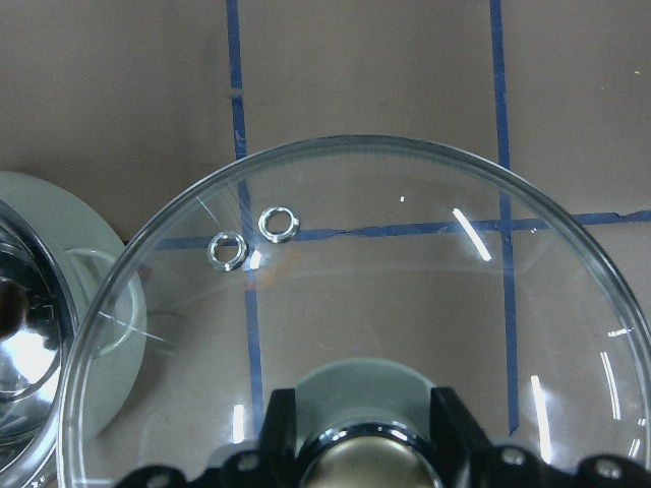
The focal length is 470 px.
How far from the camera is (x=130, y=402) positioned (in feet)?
1.243

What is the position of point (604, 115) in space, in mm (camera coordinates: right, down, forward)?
(247, -114, 424)

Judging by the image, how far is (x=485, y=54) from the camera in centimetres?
42.0

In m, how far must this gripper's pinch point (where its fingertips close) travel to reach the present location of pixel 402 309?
0.275

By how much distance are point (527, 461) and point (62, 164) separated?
1.420 ft

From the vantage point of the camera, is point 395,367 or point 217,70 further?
point 217,70

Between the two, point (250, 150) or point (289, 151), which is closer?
point (289, 151)

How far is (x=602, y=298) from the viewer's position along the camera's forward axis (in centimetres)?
19.7

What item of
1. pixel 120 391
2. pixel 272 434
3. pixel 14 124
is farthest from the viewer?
pixel 14 124

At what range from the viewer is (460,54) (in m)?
0.419

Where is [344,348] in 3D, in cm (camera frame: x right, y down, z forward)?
(1.2, 9.8, 42.9)

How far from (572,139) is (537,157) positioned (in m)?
0.035

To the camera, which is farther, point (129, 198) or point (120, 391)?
point (129, 198)

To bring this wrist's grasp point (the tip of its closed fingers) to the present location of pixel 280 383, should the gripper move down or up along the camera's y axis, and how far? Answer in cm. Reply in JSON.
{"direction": "down", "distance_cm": 6.9}

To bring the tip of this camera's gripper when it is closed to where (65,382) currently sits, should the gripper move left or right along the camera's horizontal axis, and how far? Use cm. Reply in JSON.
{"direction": "left", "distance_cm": 12.0}

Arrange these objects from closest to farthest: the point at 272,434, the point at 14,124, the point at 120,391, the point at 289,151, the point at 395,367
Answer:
1. the point at 272,434
2. the point at 395,367
3. the point at 289,151
4. the point at 120,391
5. the point at 14,124

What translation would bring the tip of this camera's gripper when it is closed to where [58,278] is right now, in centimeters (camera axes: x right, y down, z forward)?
(-17.9, -3.7, 13.0)

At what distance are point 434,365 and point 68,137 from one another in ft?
1.268

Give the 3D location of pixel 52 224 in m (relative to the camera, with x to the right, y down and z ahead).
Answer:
(-0.186, -0.011, 0.312)

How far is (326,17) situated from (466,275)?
0.262m

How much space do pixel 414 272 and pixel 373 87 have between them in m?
0.170

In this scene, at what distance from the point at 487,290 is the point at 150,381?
0.304 meters

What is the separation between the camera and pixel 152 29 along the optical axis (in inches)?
16.21

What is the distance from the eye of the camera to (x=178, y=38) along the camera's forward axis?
16.25 inches

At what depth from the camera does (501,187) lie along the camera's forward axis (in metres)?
0.200

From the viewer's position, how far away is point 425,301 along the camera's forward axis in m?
0.429

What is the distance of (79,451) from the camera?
192 mm
